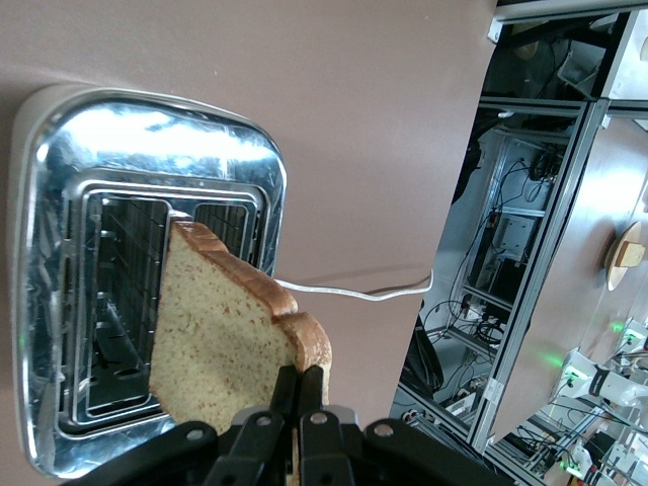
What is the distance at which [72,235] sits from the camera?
7.88 inches

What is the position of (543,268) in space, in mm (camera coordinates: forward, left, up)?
(1212, -675, -75)

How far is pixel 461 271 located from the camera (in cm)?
227.0

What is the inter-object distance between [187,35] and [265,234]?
228 mm

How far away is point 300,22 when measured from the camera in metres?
0.43

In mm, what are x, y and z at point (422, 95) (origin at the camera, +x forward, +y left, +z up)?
(593, -146, 227)

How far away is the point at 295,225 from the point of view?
0.52 metres

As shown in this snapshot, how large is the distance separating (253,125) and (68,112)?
0.10 metres

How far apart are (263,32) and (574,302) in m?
1.56

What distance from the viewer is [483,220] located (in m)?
2.24

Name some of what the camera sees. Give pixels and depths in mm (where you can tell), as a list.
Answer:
- toaster [152,273]: 256 mm
- white cord [352,293]
- bread [228,339]: 178 mm

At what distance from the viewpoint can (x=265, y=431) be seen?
4.35 inches

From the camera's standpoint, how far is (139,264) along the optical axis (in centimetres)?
27.0

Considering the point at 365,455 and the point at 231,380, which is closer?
the point at 365,455

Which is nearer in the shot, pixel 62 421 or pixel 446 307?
pixel 62 421

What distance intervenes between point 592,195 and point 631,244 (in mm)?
553

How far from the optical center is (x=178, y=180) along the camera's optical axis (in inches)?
8.82

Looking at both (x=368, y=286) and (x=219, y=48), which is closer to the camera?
(x=219, y=48)
